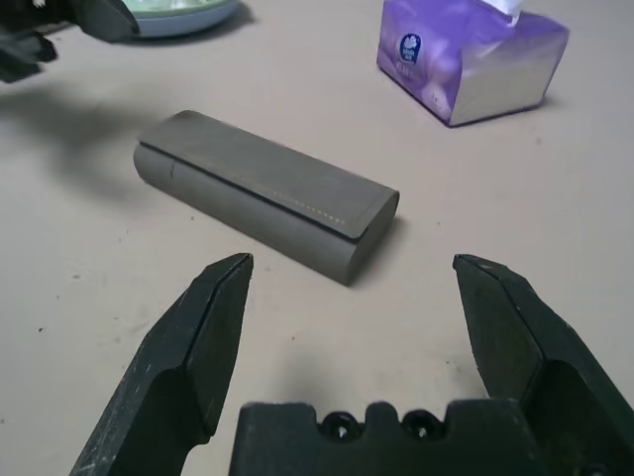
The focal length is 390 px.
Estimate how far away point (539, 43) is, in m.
0.287
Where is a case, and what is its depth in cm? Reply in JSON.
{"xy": [267, 193], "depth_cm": 20.5}
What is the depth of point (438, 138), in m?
0.298
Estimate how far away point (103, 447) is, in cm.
6.3
